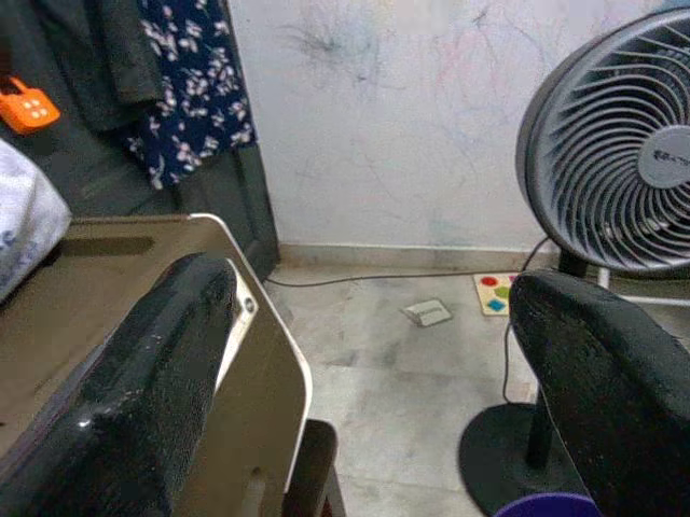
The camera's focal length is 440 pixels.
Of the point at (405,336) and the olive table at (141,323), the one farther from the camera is the point at (405,336).
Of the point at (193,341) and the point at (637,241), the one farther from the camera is the point at (637,241).
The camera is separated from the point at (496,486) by 32.2 inches.
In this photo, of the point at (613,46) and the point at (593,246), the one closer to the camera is the point at (613,46).
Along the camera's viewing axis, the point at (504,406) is 37.2 inches out.
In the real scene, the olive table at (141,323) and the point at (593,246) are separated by 20.4 inches, point to point.
